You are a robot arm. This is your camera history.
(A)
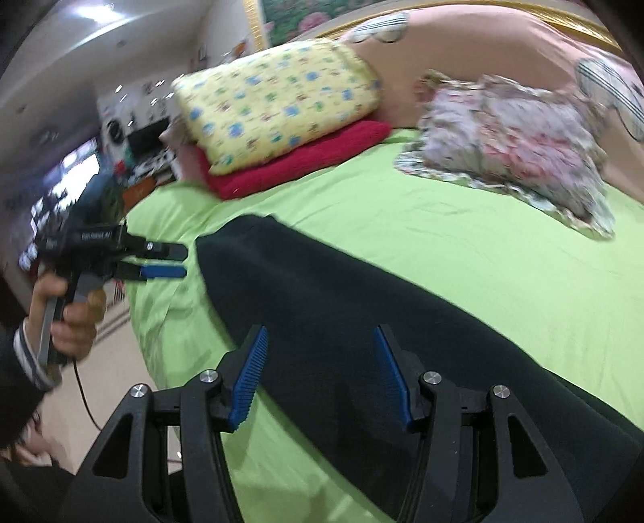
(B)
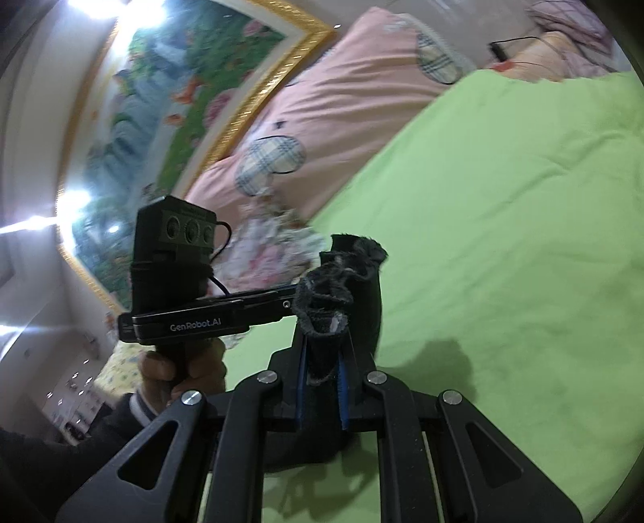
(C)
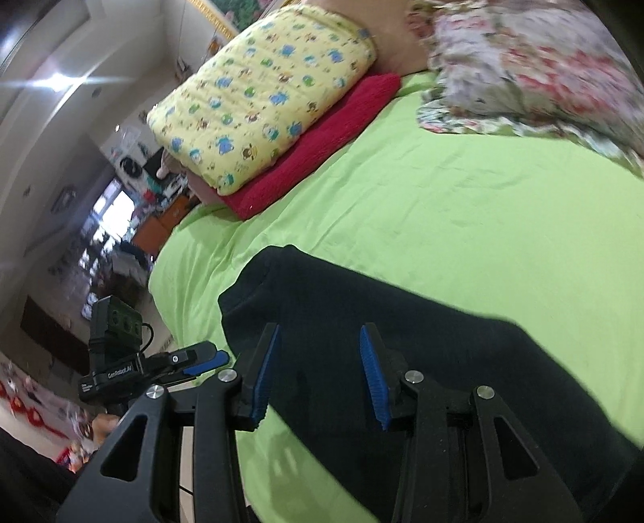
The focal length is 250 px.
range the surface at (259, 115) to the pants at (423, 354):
453 mm.
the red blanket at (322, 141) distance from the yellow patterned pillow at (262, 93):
159 mm.
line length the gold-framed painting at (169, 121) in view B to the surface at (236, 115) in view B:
320 mm.
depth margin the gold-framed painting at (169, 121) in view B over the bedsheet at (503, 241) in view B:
568 mm.
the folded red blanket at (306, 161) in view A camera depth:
513 mm.
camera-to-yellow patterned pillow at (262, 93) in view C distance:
388 mm.
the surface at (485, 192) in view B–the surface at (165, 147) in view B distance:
1097 mm.
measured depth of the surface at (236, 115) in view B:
729 mm.
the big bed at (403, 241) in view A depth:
294 mm.
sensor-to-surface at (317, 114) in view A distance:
508 mm.
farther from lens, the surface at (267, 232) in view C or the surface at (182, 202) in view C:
The surface at (182, 202) in view C.
